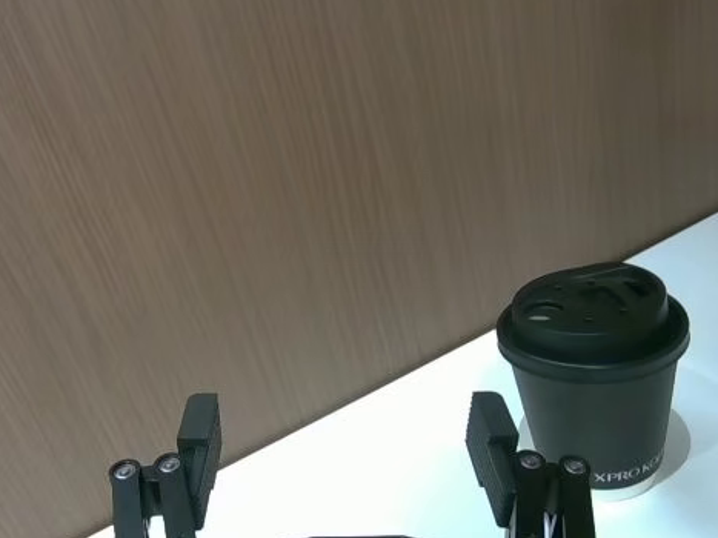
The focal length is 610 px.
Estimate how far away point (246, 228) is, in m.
0.39
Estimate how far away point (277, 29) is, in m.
0.36
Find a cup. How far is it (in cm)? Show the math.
Location: (592, 335)
Endpoints: (503, 355), (670, 393)
Apparent size = √((670 - 503)² + (393 - 355)²) = 171 px
Actual size ≈ 8.0 cm
Distance = focal length × actual size / apparent size = 610 × 8.0 / 171 = 28.5 cm
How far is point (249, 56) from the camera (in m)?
0.36
